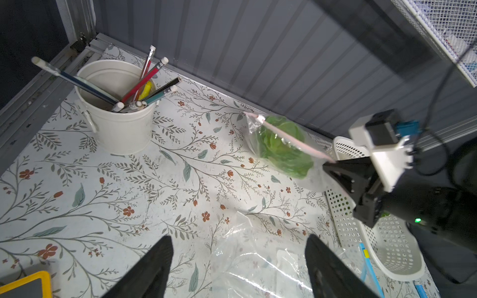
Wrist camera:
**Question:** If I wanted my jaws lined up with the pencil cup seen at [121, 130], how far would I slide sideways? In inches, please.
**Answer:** 6.7 inches left

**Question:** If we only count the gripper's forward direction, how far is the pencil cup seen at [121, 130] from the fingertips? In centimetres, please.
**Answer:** 16.7 centimetres

